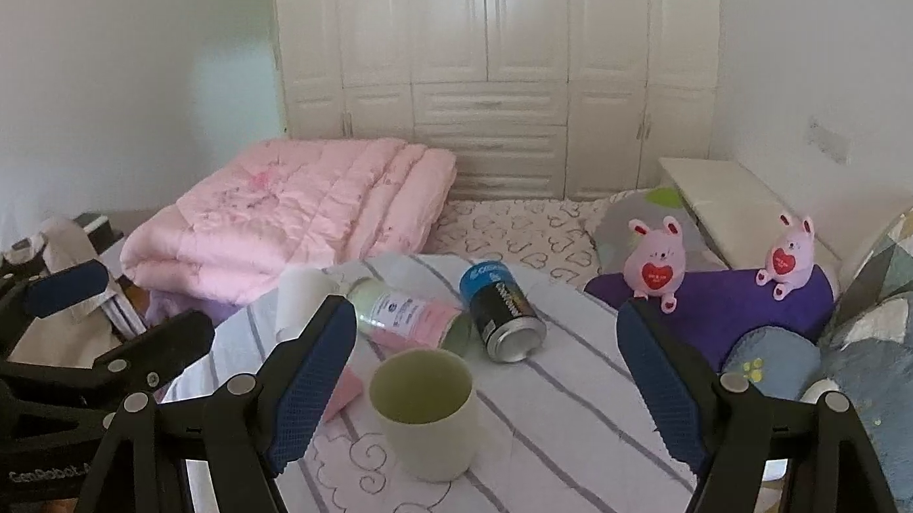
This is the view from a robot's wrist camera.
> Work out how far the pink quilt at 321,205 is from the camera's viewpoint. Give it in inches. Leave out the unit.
44.9
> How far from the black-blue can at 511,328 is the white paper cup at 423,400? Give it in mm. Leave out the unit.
117
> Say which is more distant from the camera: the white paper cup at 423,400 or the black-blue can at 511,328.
black-blue can
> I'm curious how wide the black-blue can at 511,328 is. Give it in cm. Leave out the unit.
5.8
